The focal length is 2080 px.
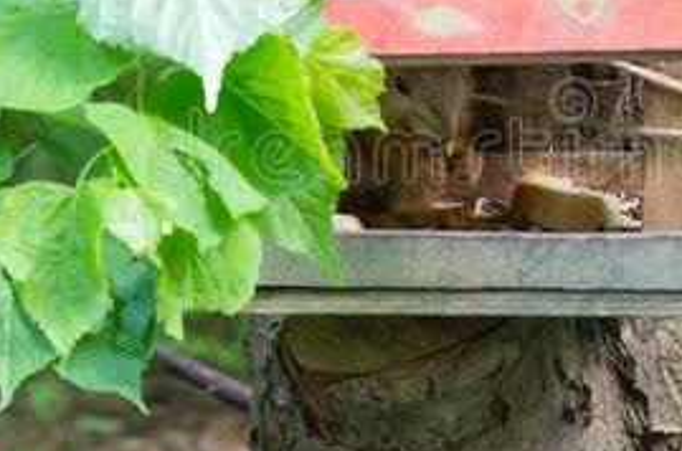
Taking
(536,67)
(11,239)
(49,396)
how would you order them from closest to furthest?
1. (11,239)
2. (536,67)
3. (49,396)

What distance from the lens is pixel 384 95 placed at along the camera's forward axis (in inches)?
72.8

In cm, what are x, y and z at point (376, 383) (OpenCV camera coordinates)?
(3, 13, 175)

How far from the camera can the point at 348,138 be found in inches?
73.6

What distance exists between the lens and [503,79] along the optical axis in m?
1.97

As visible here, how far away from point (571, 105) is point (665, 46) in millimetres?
250

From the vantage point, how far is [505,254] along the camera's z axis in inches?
63.2

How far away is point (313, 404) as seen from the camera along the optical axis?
182 centimetres

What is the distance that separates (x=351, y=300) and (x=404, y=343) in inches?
4.7

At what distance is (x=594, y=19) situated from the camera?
5.67 feet

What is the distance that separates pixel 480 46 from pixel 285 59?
0.28 m

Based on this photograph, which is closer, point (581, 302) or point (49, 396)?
point (581, 302)

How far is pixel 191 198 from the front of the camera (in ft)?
4.90

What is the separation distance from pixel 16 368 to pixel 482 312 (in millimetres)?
363

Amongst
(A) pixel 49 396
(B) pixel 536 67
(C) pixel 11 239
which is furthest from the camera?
(A) pixel 49 396

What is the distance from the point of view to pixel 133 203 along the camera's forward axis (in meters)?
1.47

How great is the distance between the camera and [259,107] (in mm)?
1527

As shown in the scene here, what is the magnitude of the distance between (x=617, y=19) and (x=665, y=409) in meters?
0.45

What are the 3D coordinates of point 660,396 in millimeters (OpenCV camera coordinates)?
(306, 164, 1985)

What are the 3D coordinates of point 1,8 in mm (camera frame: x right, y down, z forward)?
(-261, -167, 1604)

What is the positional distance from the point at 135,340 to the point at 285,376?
32 centimetres

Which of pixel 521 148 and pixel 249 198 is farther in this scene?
pixel 521 148

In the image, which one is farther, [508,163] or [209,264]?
[508,163]
